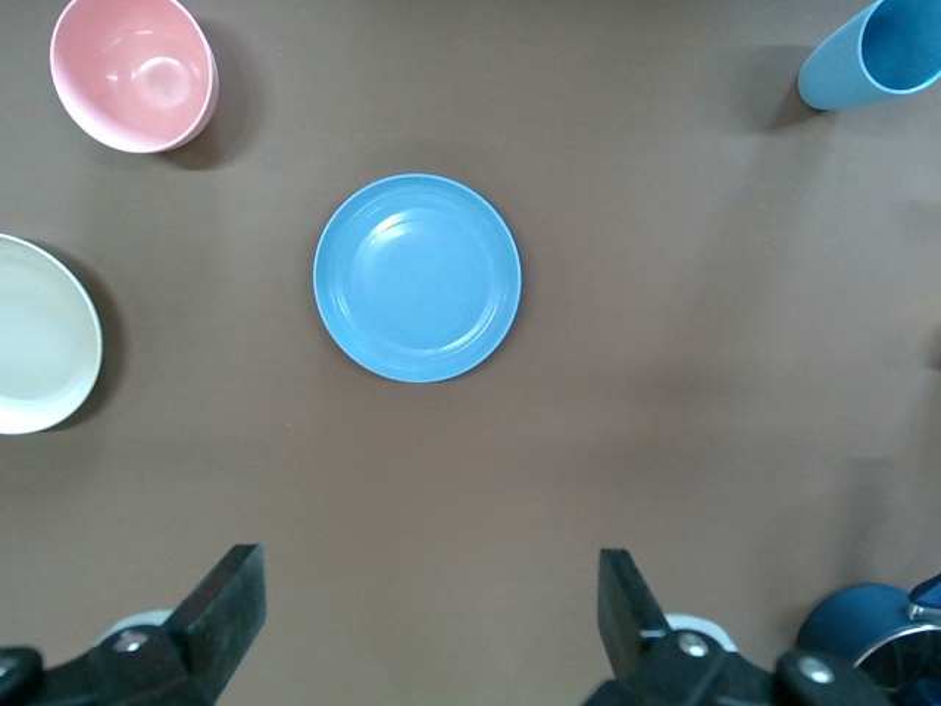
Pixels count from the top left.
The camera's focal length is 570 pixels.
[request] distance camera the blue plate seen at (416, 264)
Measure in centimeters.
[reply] About 56.2 centimeters.
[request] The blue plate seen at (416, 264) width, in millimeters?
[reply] Best guess: 200 millimeters.
